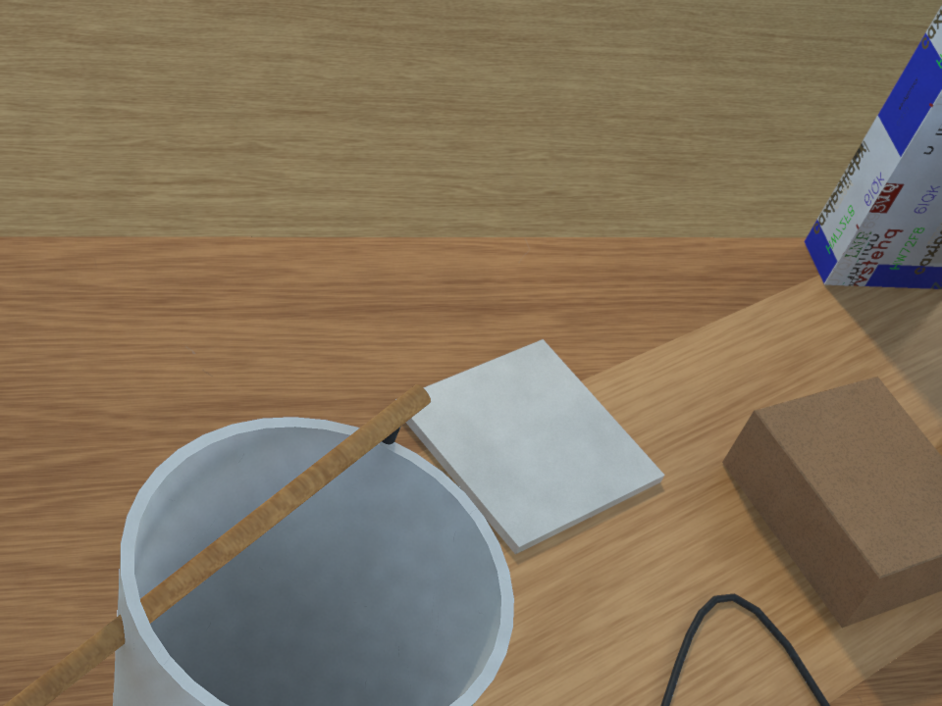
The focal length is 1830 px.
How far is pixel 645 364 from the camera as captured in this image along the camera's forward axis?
3.230 ft

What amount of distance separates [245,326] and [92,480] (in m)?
0.130

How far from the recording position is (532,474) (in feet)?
2.951

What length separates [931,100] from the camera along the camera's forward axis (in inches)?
38.50

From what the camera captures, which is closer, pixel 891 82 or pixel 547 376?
pixel 547 376

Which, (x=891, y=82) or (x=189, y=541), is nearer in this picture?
(x=189, y=541)

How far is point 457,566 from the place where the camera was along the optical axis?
43.8 cm

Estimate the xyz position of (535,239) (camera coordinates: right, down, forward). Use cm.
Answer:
(3.6, -6.4, 102.8)

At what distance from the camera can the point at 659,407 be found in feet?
3.168

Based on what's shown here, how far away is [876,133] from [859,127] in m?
1.832

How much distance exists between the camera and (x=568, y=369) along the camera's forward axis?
3.138ft

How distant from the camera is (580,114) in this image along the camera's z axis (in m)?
2.627

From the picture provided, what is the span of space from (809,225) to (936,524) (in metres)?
1.742

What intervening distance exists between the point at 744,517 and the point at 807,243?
229 millimetres

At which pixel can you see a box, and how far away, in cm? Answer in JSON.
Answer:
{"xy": [848, 495], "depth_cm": 89.8}

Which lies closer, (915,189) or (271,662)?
(271,662)

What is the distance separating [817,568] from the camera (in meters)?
0.903

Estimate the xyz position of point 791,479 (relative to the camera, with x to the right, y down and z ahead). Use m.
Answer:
(0.159, 0.063, 0.907)
